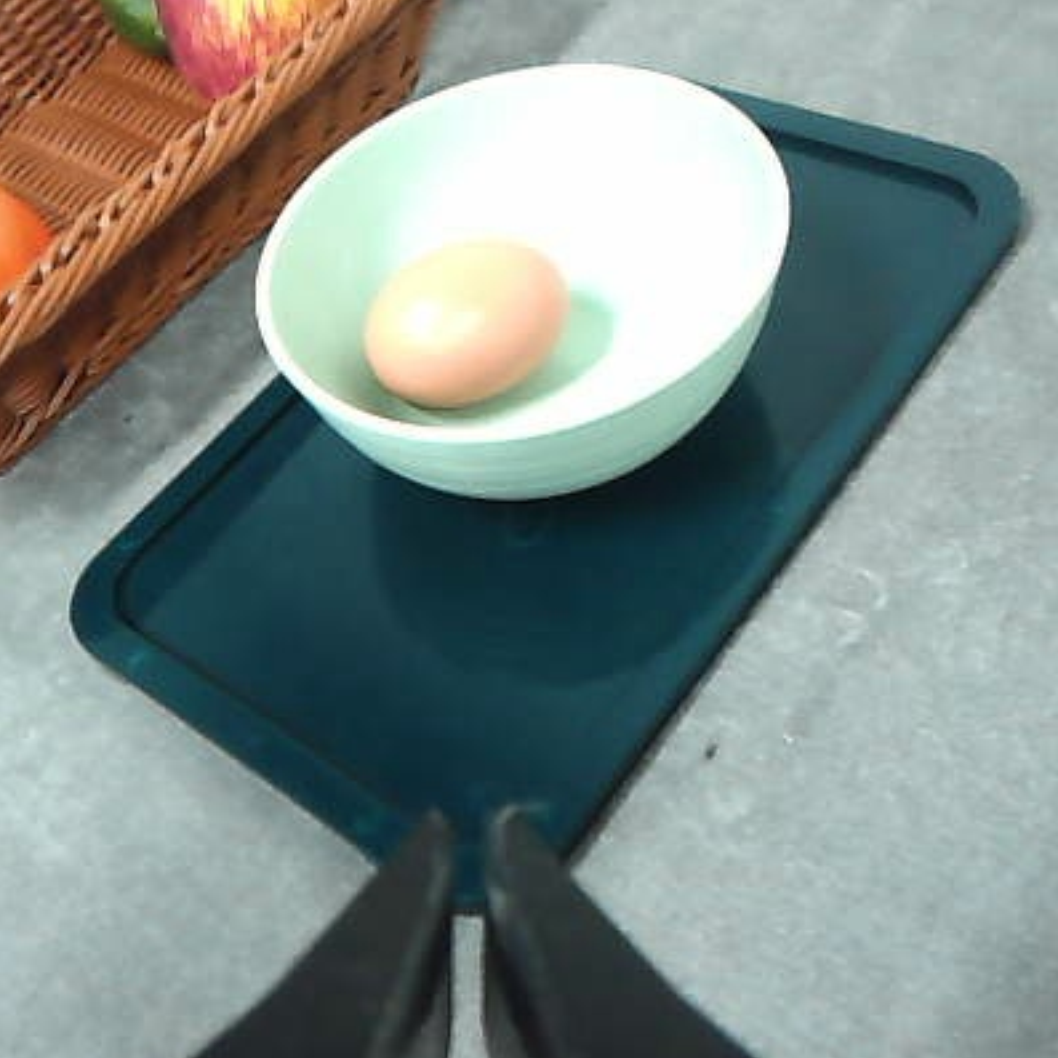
Which would hide a smaller part of the camera image when carried close to the lens, the green bowl at (630, 174) or the egg at (470, 315)?
A. the green bowl
B. the egg
=> B.
Which item needs only a narrow doorway for the arm to carry it through, the green bowl at (630, 174) or the egg at (470, 315)?
A. the green bowl
B. the egg
=> B.
